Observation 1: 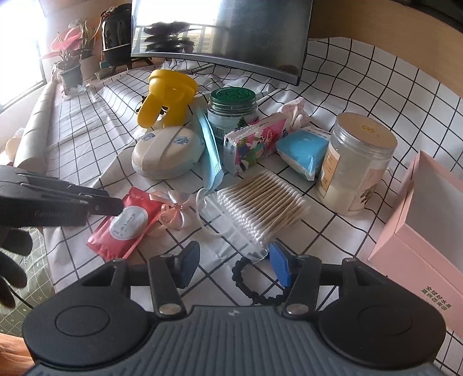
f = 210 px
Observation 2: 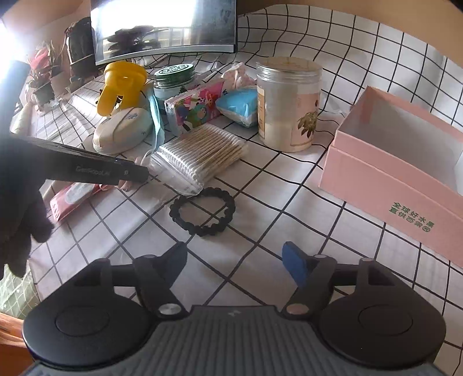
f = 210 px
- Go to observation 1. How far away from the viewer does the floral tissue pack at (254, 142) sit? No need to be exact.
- 261 mm.
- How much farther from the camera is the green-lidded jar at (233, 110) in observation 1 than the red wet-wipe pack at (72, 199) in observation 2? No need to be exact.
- 63 mm.
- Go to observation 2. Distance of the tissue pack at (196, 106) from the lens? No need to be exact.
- 275 mm.
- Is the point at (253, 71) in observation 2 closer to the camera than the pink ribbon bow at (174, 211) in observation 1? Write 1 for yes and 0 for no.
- 0
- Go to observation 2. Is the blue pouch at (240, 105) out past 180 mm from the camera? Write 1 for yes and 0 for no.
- 1
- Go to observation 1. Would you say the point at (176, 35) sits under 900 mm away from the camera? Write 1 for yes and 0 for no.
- 1
